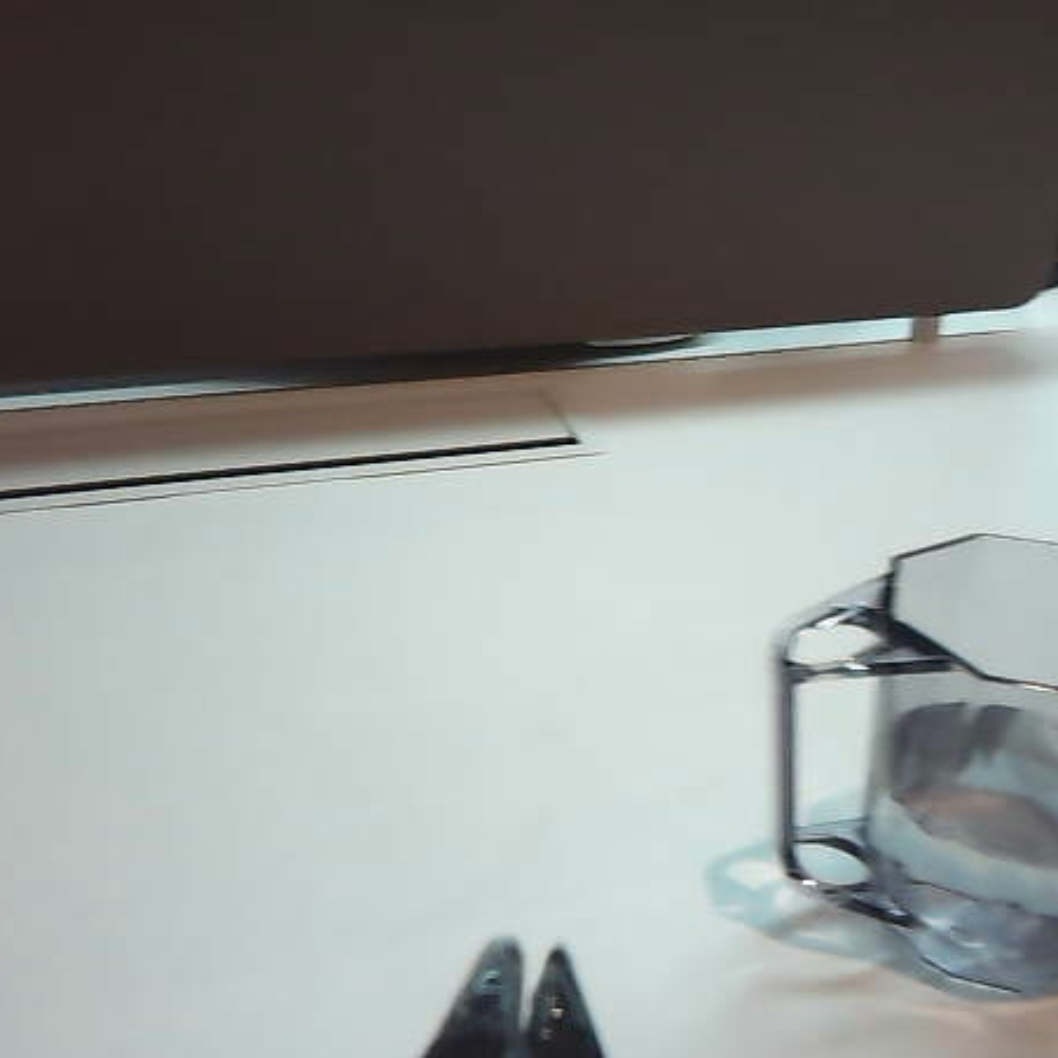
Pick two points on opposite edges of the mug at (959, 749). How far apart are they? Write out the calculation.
Real size: about 11.5 cm
Edges: (881, 919), (1056, 543)
Size in the image = sqrt((1056 - 881)^2 + (919 - 543)^2) = 415 px
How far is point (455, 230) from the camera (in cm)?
67.4
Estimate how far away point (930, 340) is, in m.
0.830
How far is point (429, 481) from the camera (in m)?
0.583
